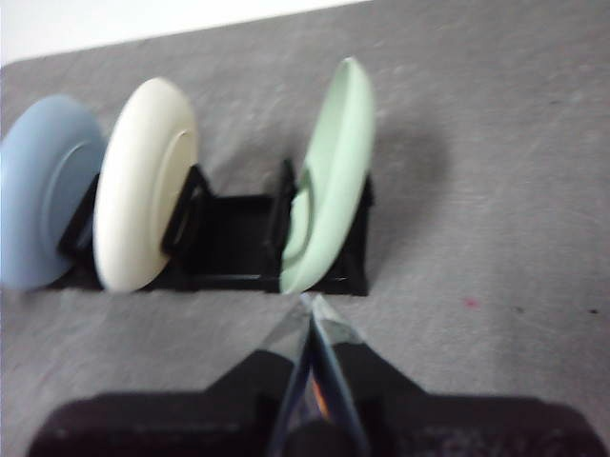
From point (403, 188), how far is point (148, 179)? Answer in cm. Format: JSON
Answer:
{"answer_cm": 25.1}
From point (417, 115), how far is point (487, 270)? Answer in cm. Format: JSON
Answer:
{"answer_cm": 21.6}
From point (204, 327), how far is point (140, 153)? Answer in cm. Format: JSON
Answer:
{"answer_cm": 18.0}
